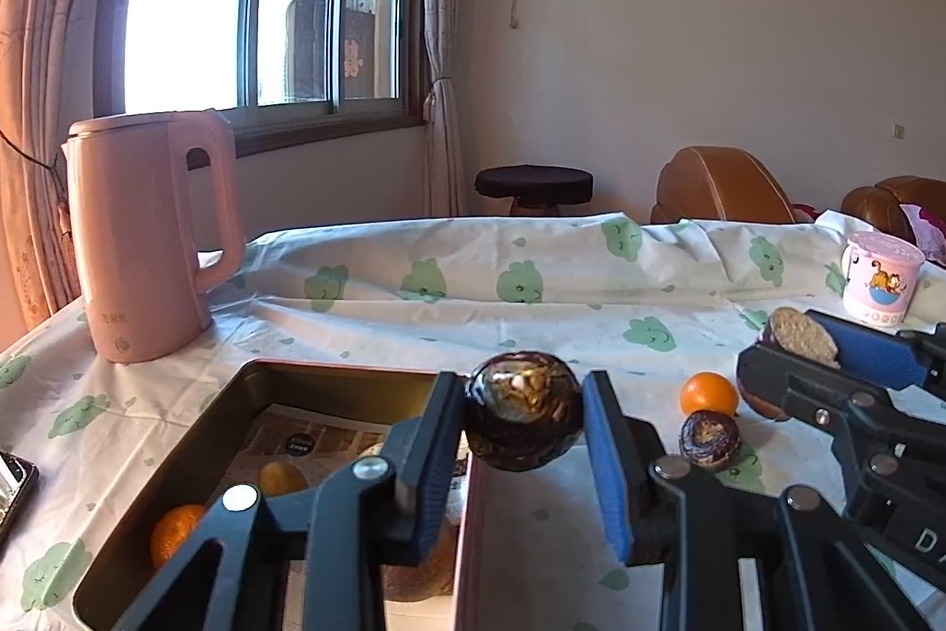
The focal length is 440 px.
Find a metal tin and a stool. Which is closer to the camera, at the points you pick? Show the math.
Metal tin: pixel (260, 378), depth ≈ 23.5 cm
Stool: pixel (535, 183), depth ≈ 204.8 cm
Comparison: 23.5 < 204.8
Closer: metal tin
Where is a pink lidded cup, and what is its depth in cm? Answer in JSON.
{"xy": [882, 281], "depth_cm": 35.5}
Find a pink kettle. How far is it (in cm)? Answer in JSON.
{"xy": [148, 241], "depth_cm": 27.7}
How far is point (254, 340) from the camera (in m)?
0.33
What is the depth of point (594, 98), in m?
2.36
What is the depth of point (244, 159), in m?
1.14
